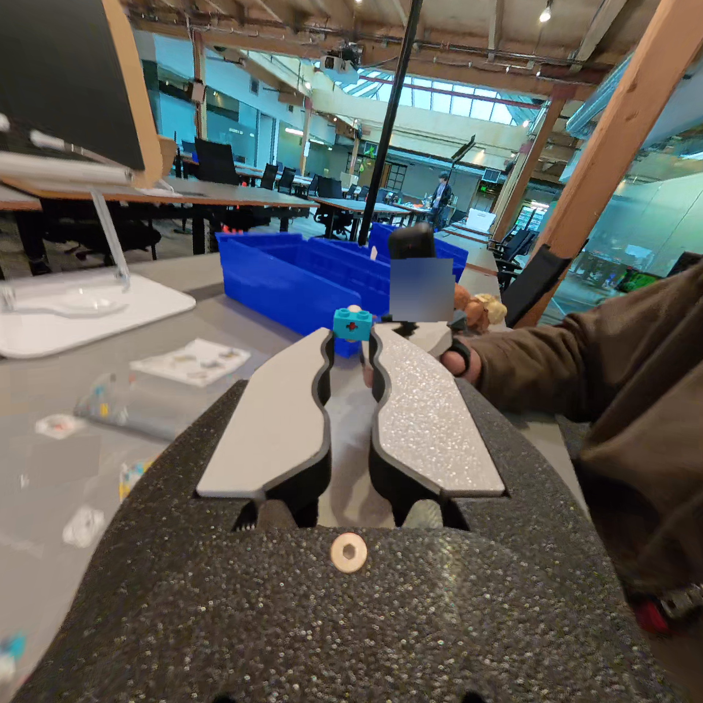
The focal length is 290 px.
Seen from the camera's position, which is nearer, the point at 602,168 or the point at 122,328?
the point at 122,328

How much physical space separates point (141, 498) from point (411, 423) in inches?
2.50

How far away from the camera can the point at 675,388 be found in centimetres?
28.9

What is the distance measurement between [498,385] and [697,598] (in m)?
0.21

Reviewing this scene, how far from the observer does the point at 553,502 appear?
0.06 meters

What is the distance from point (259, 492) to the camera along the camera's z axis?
6.3cm

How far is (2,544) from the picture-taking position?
0.16 meters

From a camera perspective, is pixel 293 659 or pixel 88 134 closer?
pixel 293 659

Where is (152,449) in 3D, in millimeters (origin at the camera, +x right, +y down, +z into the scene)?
(-149, 74, 221)

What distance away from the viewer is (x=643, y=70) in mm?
1200

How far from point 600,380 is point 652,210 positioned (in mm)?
4876

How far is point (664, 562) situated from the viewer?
0.756ft

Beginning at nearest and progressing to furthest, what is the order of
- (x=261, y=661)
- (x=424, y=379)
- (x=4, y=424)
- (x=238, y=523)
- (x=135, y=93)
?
(x=261, y=661), (x=238, y=523), (x=424, y=379), (x=4, y=424), (x=135, y=93)

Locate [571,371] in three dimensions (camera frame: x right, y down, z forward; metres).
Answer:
(0.285, 0.025, 0.383)

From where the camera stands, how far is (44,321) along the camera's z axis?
347mm

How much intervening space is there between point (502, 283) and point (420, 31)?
4.70 m

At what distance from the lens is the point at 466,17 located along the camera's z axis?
387.1cm

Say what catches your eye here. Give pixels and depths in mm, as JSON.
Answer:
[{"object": "grey table", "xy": [228, 331], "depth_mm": 431}, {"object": "table stand blue plastic bins", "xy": [297, 281], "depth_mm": 422}, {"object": "small teal brick", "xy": [352, 324], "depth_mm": 127}]
